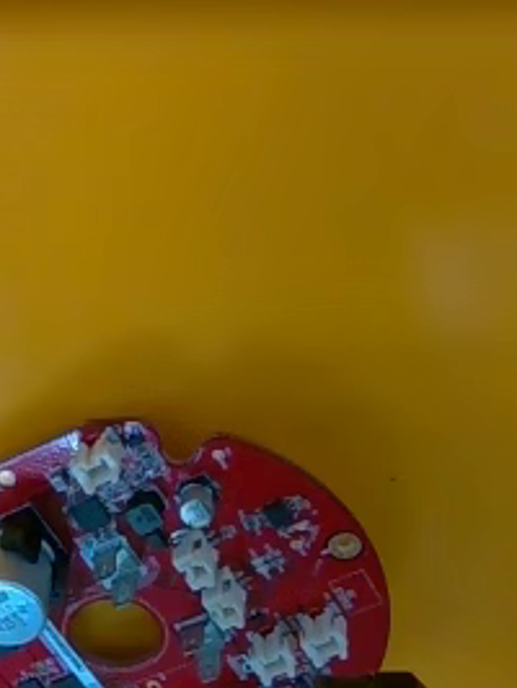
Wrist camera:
Please tell me the depth of point (81, 459) as seen from the camera. Measure in cm. Just the number.

19

Give me the depth of point (254, 120). Measure in cm. Just the number.

17

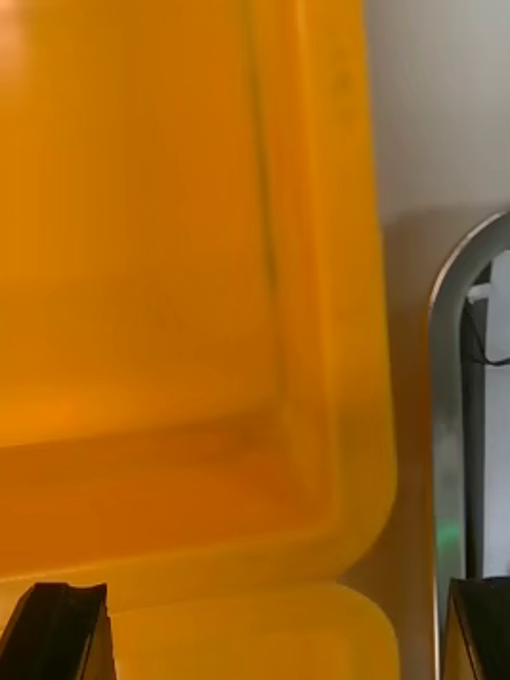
Please tell me the depth of point (272, 419) as seen from the camera. Measure in cm. Just the number.

26

Give me the depth of point (106, 342). Measure in cm. Just the number.

25

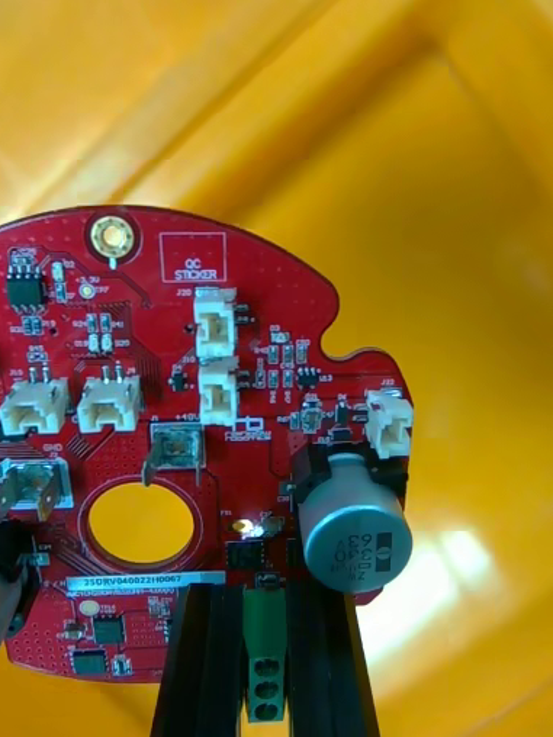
Please tell me the depth of point (190, 559) as seen from the camera. Measure in cm. Just the number.

10

Give me the depth of point (31, 700). Measure in cm. Just the number.

26

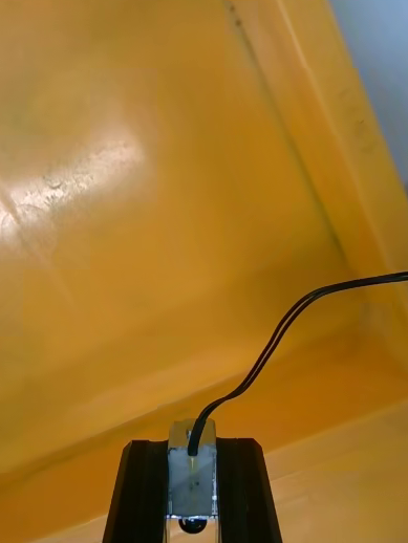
Please tell me the depth of point (398, 504) as seen from the camera. Measure in cm. Just the number.

28

Give me the depth of the yellow bin located at (113, 145). Measure in cm. Just the number.

21

